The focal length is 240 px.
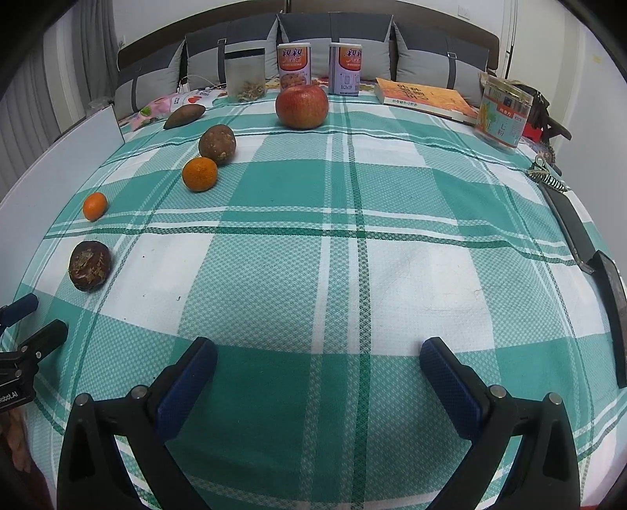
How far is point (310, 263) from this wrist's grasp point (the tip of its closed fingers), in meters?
0.042

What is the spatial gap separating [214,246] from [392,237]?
118mm

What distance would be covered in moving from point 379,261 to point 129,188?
0.914 ft

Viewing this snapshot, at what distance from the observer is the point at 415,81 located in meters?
0.868

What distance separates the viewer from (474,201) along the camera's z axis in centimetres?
18.1

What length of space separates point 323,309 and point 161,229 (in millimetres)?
142

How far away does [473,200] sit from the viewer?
182mm

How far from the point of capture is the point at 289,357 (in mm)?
107

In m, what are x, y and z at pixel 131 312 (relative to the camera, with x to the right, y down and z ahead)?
(-0.118, 0.027, 0.118)

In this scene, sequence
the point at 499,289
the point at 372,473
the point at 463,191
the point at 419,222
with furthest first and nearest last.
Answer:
1. the point at 463,191
2. the point at 419,222
3. the point at 499,289
4. the point at 372,473

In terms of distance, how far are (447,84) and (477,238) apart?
1.262 metres

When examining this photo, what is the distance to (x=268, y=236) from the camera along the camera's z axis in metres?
0.154

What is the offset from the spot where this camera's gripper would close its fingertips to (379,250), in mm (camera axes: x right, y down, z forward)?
(38, -49, 17)

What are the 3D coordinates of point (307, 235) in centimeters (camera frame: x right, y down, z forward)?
(-0.6, -2.2, 15.4)

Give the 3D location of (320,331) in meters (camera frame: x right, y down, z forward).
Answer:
(0.002, 0.030, 0.115)

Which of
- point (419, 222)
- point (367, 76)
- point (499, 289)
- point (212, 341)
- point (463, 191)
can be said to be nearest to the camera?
point (212, 341)

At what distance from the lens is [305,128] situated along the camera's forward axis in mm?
266

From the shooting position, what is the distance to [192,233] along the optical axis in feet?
0.515

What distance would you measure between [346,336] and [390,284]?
0.040m

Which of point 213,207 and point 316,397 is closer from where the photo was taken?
point 316,397

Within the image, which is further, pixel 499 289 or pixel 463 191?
pixel 463 191

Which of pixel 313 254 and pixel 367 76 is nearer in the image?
pixel 313 254

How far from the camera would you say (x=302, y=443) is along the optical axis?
8.3cm

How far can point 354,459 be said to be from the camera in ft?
0.257

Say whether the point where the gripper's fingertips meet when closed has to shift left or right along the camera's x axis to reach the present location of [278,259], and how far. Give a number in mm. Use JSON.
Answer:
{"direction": "left", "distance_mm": 24}

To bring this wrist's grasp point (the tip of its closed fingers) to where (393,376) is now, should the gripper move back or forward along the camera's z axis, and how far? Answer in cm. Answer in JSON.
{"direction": "back", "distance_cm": 2.8}

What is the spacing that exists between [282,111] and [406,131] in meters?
0.167
